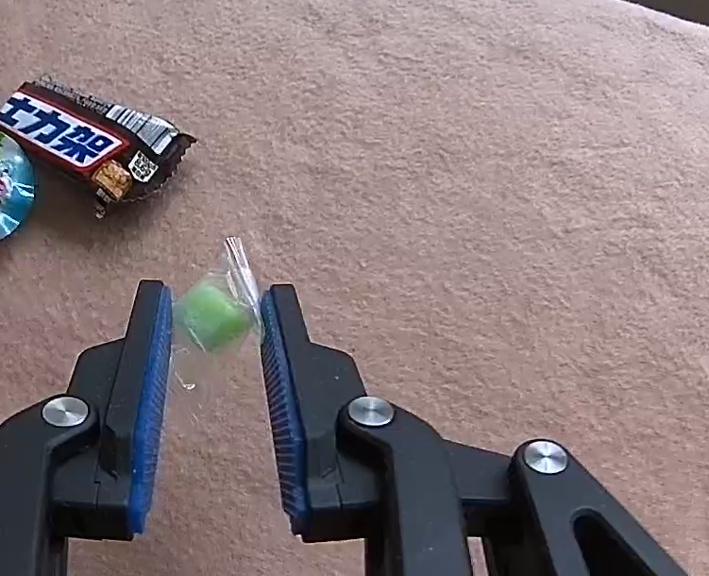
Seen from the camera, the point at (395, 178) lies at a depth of 19 centimetres.
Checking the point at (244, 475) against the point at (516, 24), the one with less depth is the point at (244, 475).
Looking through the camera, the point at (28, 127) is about 17 centimetres away.
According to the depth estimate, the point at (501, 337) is 17 centimetres from the camera.
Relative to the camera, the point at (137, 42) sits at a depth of 21 centimetres.
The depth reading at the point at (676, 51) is 21 centimetres.
